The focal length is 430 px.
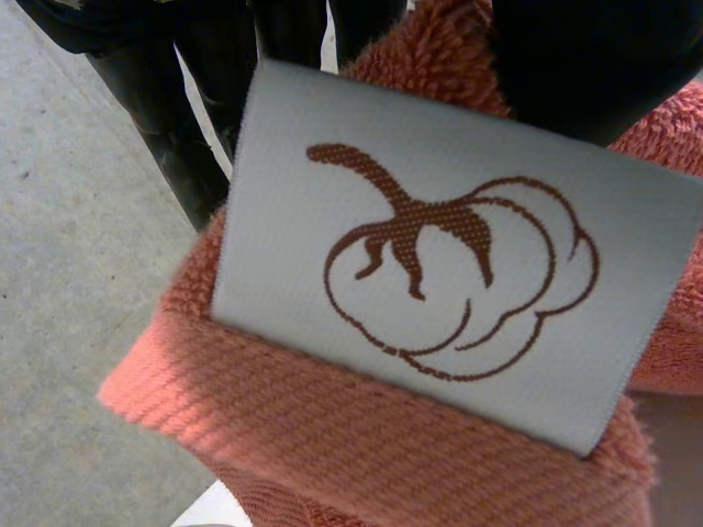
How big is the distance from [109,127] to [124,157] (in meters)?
0.046

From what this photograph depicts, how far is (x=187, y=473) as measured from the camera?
0.612m

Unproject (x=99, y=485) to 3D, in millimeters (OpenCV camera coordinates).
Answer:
(-337, 291, 568)

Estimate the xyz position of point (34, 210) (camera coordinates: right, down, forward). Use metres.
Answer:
(-0.421, -0.075, 0.566)

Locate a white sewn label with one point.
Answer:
(427, 251)

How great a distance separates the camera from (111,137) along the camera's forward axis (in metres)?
0.612

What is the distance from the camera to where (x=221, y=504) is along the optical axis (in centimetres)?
55.4

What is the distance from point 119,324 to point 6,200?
212 millimetres

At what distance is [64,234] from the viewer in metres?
0.577

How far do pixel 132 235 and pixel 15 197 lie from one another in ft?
0.475

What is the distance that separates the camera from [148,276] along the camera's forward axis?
616mm

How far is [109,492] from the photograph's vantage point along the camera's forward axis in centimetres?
57.2

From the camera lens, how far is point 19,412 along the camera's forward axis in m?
0.540

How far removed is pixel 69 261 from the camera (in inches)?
22.73

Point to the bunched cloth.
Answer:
[331,450]

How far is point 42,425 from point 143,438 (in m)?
0.122
